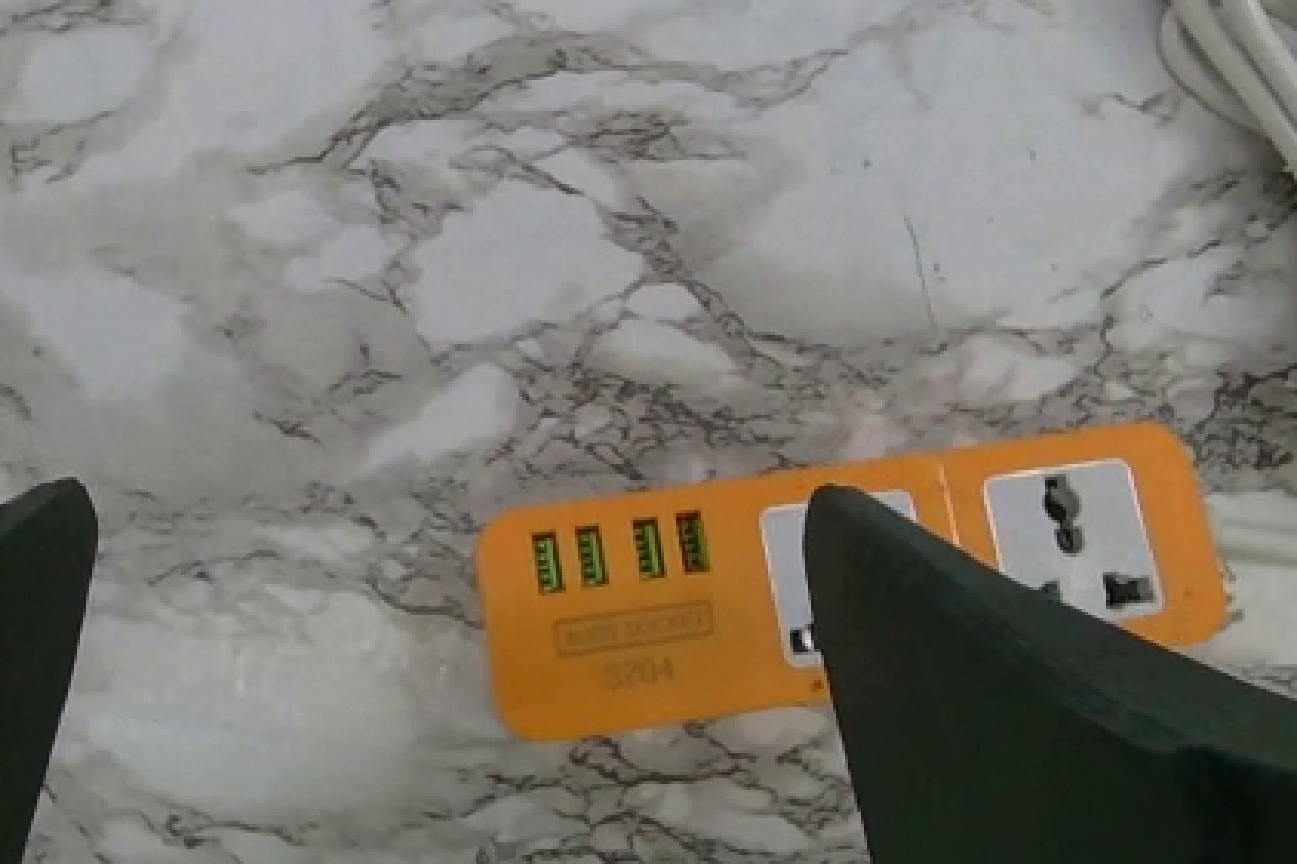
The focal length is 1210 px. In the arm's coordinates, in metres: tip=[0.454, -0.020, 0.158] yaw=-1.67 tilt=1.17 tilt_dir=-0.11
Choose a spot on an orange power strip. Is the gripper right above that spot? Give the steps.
Orange power strip: pixel (637, 607)
Going straight down, the gripper lands at: (461, 614)
Error right in the picture ≈ 0.037 m
Error up in the picture ≈ -0.001 m
Picture right, in the arm's axes = (cos(yaw), sin(yaw)) = (cos(-1.67), sin(-1.67)) = (-0.099, -0.995)
Picture up, in the arm's axes = (-sin(yaw), cos(yaw)) = (0.995, -0.099)
Move = error right × picture right + error up × picture up = 0.037 × (-0.099, -0.995) + (-0.001) × (0.995, -0.099) = (-0.005, -0.037) m
New position = tip + move = (0.454, -0.020) + (-0.005, -0.037) = (0.449, -0.057) m
Distance to move = √((-0.005)² + (-0.037)²) = 0.037 m
Lined up (within 0.02 m)? 0.037 ≥ 0.02, so no
